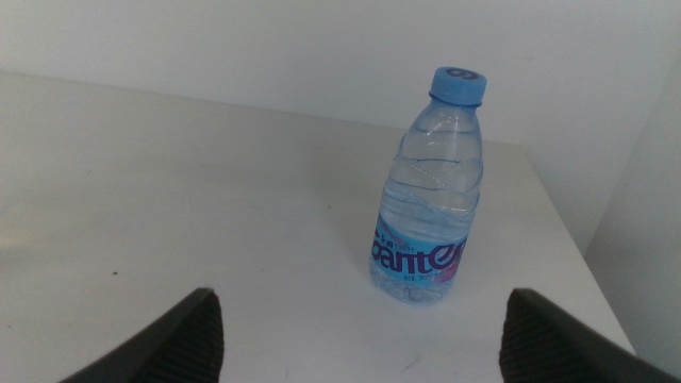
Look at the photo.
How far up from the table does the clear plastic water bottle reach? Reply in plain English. I'd say 167mm.
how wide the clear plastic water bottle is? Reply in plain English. It measures about 58mm.
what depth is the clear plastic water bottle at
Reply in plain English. Its depth is about 302mm.
